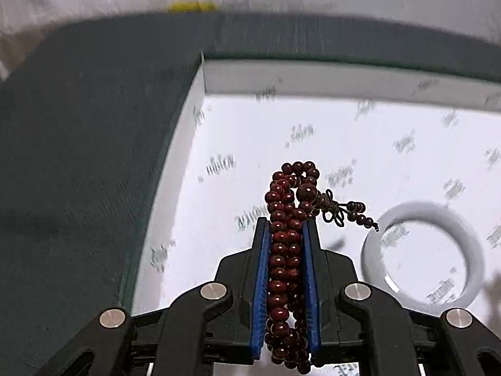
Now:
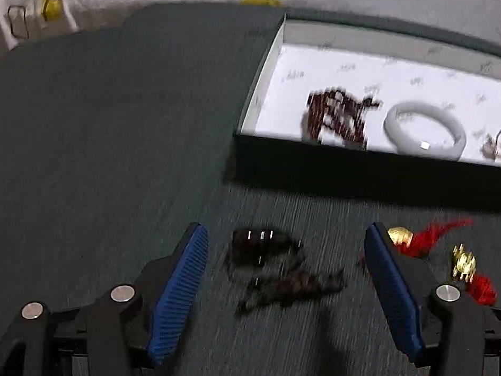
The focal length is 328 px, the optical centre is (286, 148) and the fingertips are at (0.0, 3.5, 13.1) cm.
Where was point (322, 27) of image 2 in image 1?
[262, 66]
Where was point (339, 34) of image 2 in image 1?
[287, 73]
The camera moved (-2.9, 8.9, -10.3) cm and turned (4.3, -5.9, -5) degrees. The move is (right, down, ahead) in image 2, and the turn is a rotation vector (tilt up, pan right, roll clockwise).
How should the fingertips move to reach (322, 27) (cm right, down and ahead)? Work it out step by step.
Same point in image 1: (262, 66)
Lens distortion: too large to triangulate
Depth: about 33.6 cm
Right of the camera: about 3.9 cm
Down from the camera: about -13.1 cm
Offset = (right, down, depth) - fingertips = (3.9, -13.1, 33.6) - (0.0, 3.5, 13.1) = (3.9, -16.6, 20.5) cm
Between the fingers? no
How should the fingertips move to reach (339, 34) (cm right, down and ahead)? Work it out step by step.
Same point in image 1: (287, 73)
Lens distortion: too large to triangulate
Depth: about 33.8 cm
Right of the camera: about 5.7 cm
Down from the camera: about -12.4 cm
Offset = (right, down, depth) - fingertips = (5.7, -12.4, 33.8) - (0.0, 3.5, 13.1) = (5.7, -15.9, 20.7) cm
Between the fingers? no
